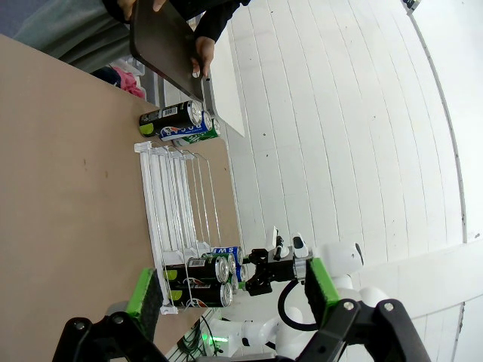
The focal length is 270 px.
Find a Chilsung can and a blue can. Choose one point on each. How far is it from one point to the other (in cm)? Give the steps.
Chilsung can: at (210, 269), depth ≈ 53.0 cm
Blue can: at (168, 133), depth ≈ 62.4 cm
Offset in the image plane ≈ 31.0 cm
Depth offset = 62.4 − 53.0 = 9.4 cm
Straight-line distance = √(offset in the image plane² + depth offset²) = √(31.0² + 9.4²) = 32.4 cm
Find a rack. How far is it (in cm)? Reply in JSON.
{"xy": [176, 175], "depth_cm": 71.5}
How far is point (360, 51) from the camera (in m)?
1.999
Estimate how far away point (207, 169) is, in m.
0.958
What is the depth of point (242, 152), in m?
2.199
